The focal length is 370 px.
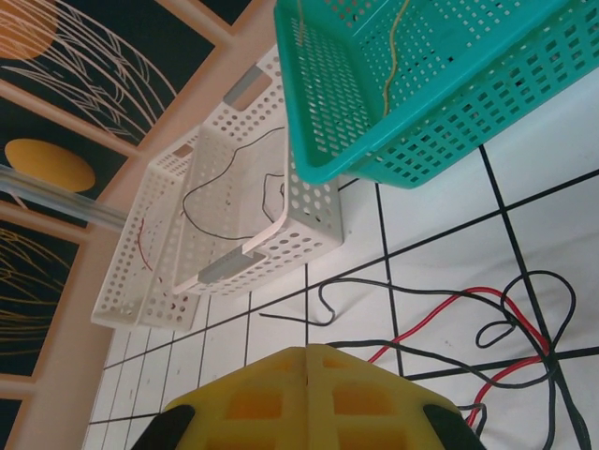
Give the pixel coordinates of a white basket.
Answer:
(309, 225)

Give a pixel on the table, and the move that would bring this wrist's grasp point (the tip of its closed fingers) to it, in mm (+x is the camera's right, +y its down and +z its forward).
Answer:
(440, 216), offset (111, -45, 202)

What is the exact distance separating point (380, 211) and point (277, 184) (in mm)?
194

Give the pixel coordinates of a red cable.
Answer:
(138, 240)

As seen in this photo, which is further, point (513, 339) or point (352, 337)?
point (352, 337)

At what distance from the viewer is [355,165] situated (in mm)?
258

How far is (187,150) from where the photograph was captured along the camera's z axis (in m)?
0.69

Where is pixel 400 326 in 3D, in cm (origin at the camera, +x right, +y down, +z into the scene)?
(7.8, 7.6, 28.6)

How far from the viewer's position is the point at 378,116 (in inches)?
15.37

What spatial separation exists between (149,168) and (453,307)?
0.68 metres

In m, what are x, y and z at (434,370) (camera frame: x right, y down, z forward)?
(0.093, 0.097, 0.253)

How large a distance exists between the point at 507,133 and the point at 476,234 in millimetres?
82

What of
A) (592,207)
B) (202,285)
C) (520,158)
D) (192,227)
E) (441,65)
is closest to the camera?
(592,207)

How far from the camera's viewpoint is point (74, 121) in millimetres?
717

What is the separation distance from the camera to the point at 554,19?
195mm

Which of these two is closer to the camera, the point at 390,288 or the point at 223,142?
the point at 390,288

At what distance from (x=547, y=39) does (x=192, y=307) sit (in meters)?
0.50

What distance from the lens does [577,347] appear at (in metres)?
0.20

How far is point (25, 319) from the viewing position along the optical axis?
0.77 m

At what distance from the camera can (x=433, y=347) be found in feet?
0.85
